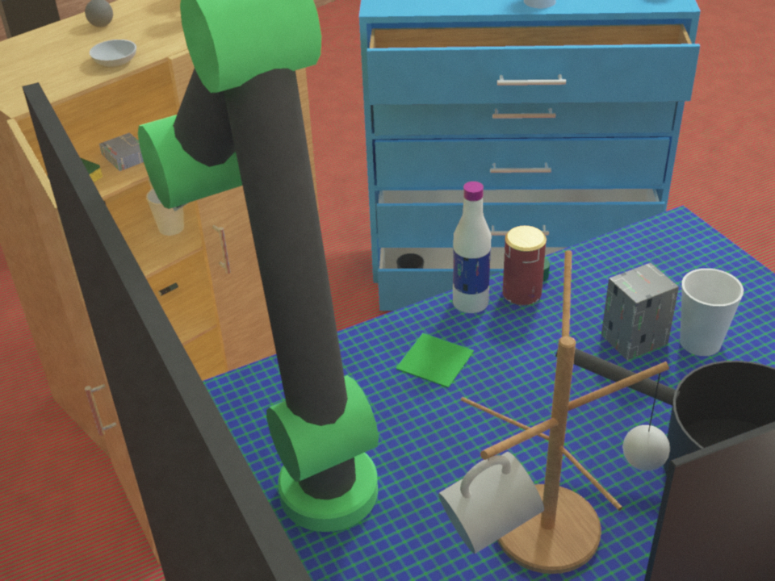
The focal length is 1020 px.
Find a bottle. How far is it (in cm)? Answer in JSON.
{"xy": [471, 253], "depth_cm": 161.2}
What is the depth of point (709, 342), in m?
1.569
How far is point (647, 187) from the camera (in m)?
2.683
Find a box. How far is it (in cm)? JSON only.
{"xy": [638, 311], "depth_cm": 152.9}
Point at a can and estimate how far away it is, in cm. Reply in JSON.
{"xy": [523, 265], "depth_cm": 164.2}
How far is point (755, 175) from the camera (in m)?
3.286
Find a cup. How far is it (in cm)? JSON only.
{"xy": [706, 318], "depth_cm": 153.2}
